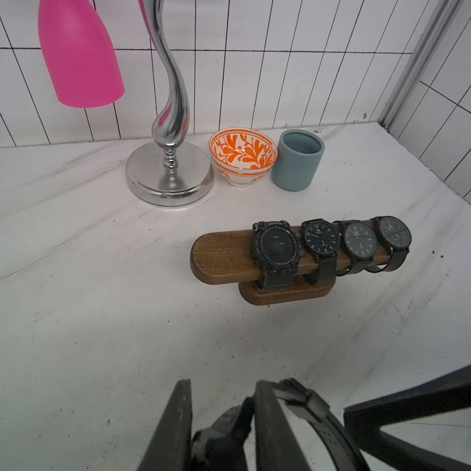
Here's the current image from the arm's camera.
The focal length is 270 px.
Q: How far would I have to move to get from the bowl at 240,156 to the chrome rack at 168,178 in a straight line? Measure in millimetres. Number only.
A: 142
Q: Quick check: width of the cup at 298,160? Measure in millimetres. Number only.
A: 66
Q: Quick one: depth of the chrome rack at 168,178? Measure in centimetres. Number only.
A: 41.9
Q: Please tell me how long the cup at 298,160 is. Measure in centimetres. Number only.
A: 10.1
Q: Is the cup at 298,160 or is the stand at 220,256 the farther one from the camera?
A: cup
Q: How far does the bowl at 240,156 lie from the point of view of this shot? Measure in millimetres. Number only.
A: 482
